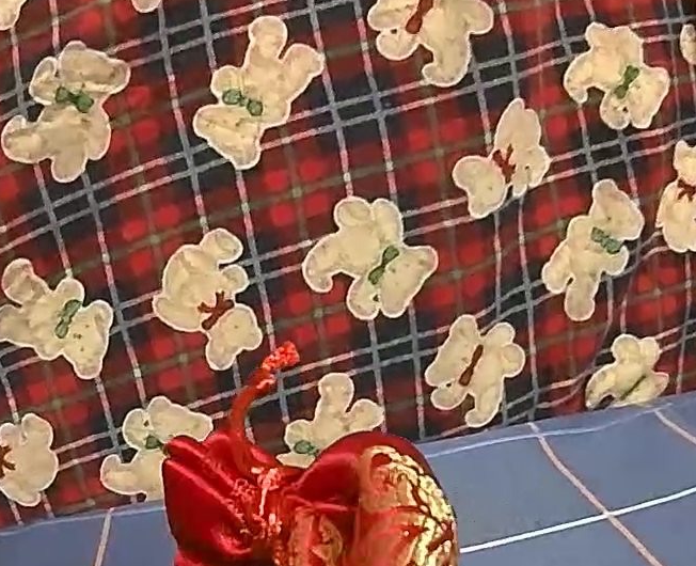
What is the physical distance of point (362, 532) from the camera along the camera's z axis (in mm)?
96

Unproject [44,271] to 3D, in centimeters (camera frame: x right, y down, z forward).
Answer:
(-17.1, -1.2, 34.5)

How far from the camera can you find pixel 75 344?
0.357 m

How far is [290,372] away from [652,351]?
0.251 m

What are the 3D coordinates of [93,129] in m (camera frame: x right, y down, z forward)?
(-0.137, -0.089, 0.335)

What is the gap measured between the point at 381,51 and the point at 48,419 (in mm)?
289

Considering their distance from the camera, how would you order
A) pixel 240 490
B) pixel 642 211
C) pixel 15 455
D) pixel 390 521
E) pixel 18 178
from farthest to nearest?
1. pixel 642 211
2. pixel 15 455
3. pixel 18 178
4. pixel 240 490
5. pixel 390 521

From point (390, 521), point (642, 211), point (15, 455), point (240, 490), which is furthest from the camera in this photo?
point (642, 211)

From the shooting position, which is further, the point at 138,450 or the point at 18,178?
the point at 138,450

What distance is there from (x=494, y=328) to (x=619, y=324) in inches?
3.67

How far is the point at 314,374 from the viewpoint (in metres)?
0.389

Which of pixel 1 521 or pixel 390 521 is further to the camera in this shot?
pixel 1 521

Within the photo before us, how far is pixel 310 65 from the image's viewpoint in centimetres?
35.5

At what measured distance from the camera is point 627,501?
0.311 metres

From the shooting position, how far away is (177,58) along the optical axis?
1.117 ft

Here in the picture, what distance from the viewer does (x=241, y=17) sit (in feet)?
1.130

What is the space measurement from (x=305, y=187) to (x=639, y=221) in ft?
0.713

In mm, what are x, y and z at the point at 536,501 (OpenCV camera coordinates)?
(101, 113, 326)

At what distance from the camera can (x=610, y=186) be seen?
39.7cm

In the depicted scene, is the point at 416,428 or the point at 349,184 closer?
the point at 349,184

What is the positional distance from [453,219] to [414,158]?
42 millimetres

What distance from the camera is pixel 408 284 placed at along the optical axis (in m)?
0.385

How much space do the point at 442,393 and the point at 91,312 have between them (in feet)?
0.713
